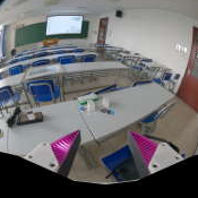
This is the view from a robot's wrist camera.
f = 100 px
am i right that the blue chair located at x=115, y=157 is further from camera than the projector screen located at x=64, y=24
Reply YES or NO.
Answer: NO
How far do you reckon the projector screen located at x=64, y=24 is from the white table located at x=58, y=130 (m)? A rough figure will do.
Answer: About 7.1 m.
Tell which is farther away: the white table located at x=58, y=130 or point x=147, y=84.
Answer: Point x=147, y=84 is the farther one.
Could you estimate how far point x=35, y=137 is from the camera (m)? A rough figure will do.
Answer: Looks like 0.5 m.
